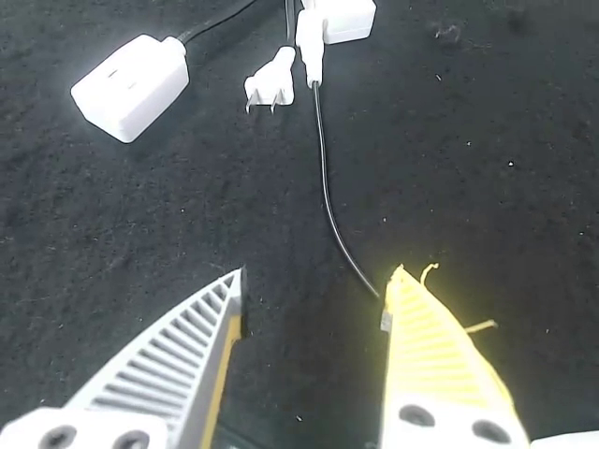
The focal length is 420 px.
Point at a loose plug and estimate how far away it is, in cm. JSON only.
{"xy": [269, 89], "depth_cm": 21.6}
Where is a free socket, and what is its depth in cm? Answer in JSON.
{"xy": [132, 85], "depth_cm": 19.5}
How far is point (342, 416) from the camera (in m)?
0.16
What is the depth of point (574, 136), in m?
0.23
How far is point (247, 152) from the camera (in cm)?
20.9
